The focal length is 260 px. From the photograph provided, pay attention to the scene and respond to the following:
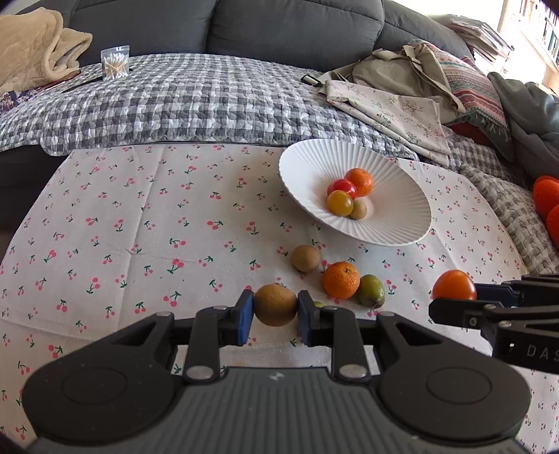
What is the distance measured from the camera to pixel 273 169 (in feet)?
1.217

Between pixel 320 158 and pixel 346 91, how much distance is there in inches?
11.63

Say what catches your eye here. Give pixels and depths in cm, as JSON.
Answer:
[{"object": "green fruit", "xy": [371, 291], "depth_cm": 23.6}, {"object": "cherry-print cloth", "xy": [140, 210], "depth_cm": 28.1}, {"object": "mandarin", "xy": [341, 285], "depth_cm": 23.4}, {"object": "white ribbed plate", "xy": [402, 217], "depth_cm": 31.8}, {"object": "brown kiwi", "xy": [275, 305], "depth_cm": 14.3}]

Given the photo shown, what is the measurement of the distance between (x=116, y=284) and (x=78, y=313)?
51mm

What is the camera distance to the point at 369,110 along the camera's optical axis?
0.452 meters

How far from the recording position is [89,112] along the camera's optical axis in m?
0.339

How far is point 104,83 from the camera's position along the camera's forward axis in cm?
40.4

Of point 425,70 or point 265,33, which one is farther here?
point 265,33

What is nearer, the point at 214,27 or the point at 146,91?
the point at 146,91

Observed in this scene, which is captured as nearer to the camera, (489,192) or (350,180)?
(350,180)

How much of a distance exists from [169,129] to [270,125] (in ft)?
0.547

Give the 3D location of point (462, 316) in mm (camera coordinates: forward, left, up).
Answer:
(126, -117, -51)

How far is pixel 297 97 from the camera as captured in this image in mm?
461

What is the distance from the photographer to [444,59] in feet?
1.892

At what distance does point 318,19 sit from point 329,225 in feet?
2.694

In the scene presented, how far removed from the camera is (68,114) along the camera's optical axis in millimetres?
328

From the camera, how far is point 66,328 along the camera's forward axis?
17.0 centimetres

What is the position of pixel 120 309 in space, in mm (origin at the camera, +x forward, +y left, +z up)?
(198, 141, -68)
